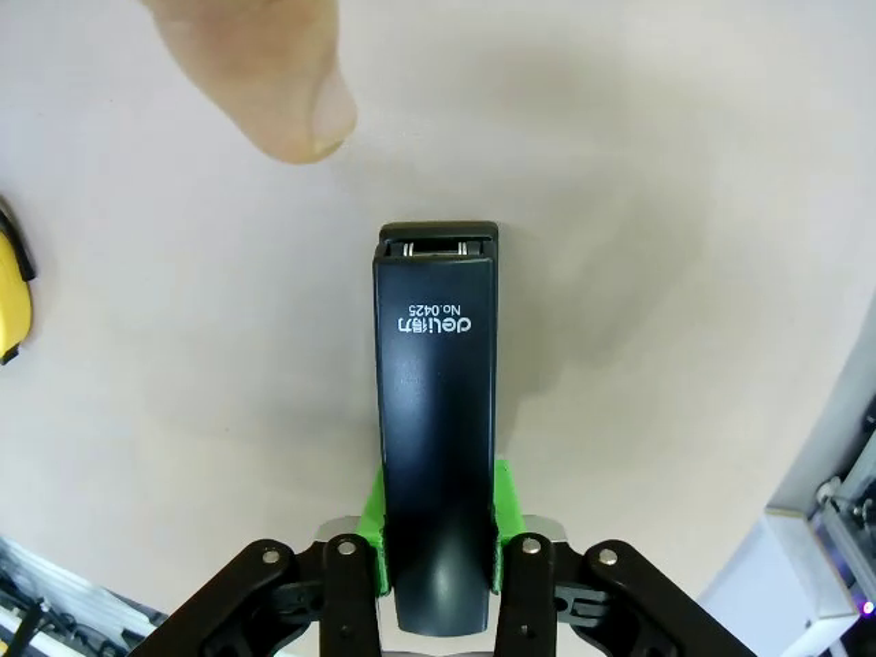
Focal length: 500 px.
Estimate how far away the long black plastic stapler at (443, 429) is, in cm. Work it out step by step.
True span ≈ 2.5 cm
Endpoints: (379, 429), (494, 429)
Span in pixels = 494 − 379 = 115 px
Distance = focal length × true span ÷ span in pixels = 500 × 2.5 ÷ 115 = 10.9 cm
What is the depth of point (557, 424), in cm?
16.4
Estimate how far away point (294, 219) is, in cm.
13.9
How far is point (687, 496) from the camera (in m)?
0.176
